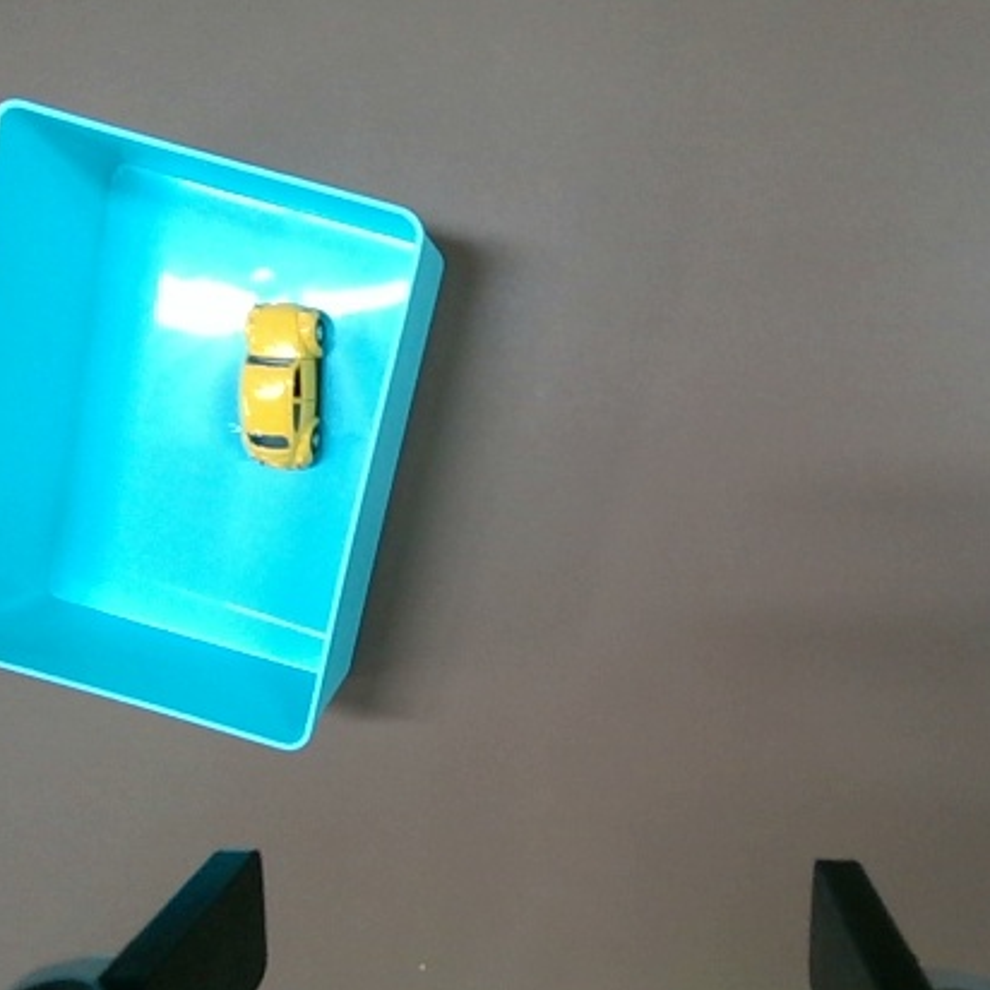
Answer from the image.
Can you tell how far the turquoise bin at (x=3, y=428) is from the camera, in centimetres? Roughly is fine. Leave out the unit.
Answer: 57
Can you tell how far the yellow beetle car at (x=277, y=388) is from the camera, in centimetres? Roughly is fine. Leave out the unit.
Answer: 58
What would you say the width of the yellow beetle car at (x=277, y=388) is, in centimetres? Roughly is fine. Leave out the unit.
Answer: 5
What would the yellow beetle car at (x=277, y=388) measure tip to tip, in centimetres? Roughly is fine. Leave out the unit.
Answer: 10
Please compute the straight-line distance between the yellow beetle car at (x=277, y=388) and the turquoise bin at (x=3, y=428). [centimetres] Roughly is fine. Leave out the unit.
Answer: 17
